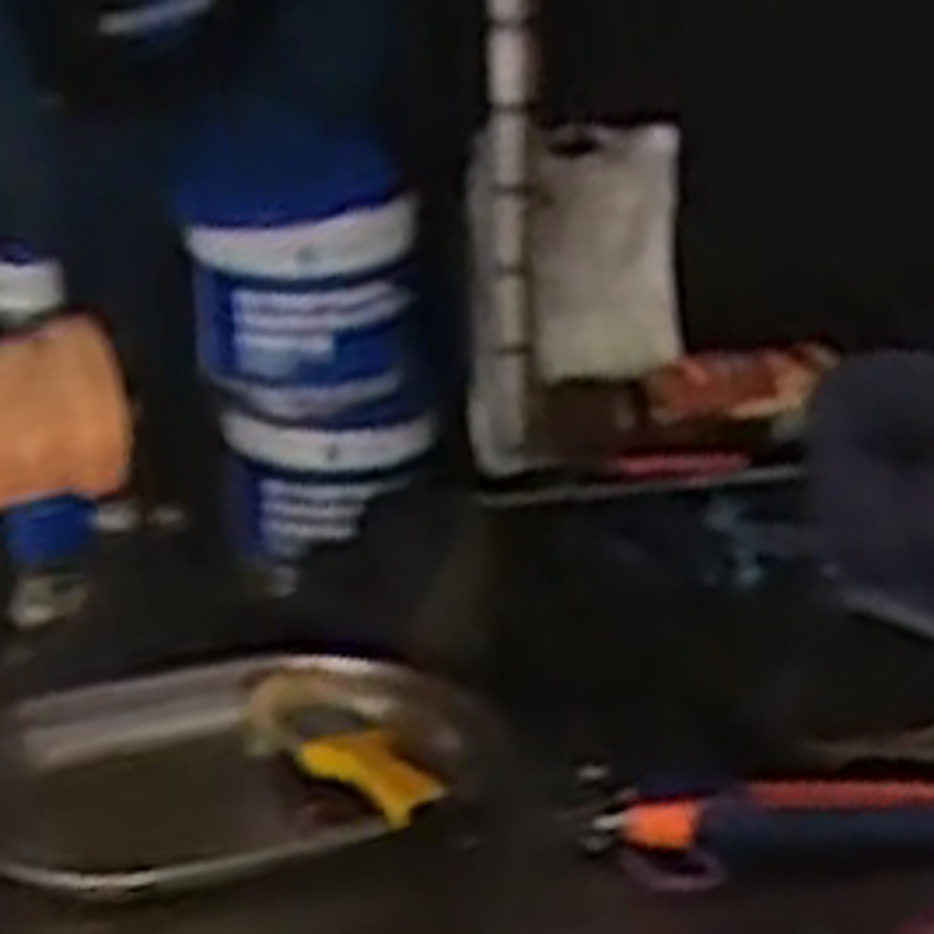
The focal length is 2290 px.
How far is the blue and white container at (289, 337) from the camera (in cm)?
103.5
